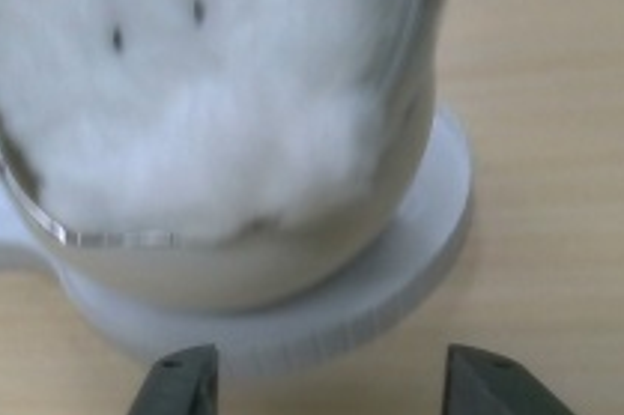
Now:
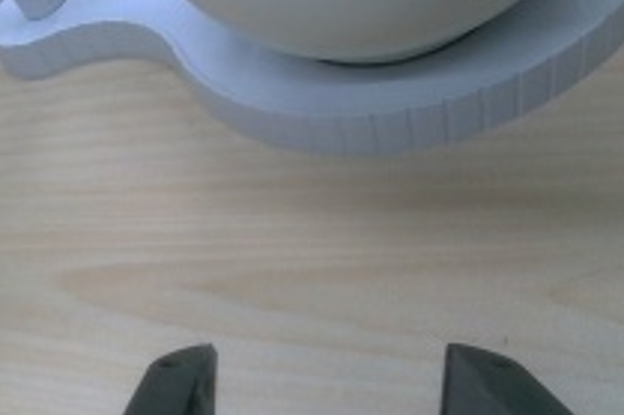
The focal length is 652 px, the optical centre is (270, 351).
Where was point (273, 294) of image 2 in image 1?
out of view
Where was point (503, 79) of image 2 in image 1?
[333, 324]
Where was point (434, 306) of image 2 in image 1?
out of view
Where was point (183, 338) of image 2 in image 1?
out of view
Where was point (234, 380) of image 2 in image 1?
out of view
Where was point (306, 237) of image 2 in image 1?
out of view
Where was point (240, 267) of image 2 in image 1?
out of view
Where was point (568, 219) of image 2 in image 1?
out of view
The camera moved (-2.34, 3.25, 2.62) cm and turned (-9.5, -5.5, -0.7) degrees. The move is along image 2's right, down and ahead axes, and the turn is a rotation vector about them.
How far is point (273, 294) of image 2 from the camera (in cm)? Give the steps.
Match in image 1: out of view, so can't triangulate
Depth ≈ 18.2 cm
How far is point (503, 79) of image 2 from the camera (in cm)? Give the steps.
Match in image 1: (333, 324)
Lens distortion: small
Without the rotation = (333, 324) rotated by (9.5, 5.5, 0.7) degrees = (400, 214)
Parallax in y = 214 - 79 = 135 px
Pixels from centre = 214 - 351 = -137 px
Depth = (focal length * move down - pixels from centre * move ahead) / parallax = (652 * 3.25 - (-137) * 2.62) / 135 = (2119 - (-358.94)) / 135 = 2477.94 / 135 = 18.4 cm
